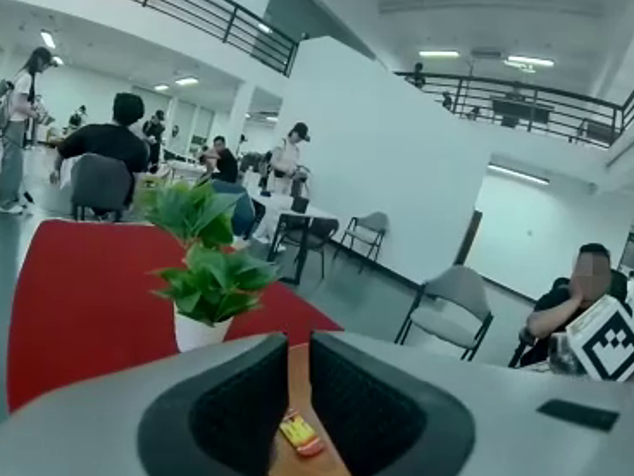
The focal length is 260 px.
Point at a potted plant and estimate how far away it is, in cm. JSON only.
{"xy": [217, 285], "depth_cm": 37.8}
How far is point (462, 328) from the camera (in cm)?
145.8
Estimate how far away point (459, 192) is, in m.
2.951
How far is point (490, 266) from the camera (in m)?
4.328
